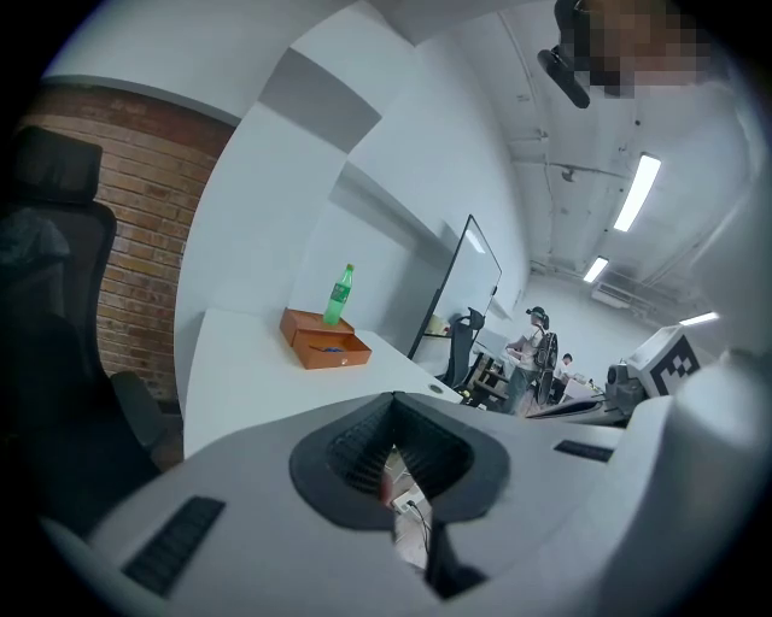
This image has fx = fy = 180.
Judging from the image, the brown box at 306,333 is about 11.4 inches long.
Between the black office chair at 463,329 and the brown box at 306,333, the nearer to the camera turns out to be the brown box.
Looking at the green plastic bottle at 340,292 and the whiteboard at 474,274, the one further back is the whiteboard.
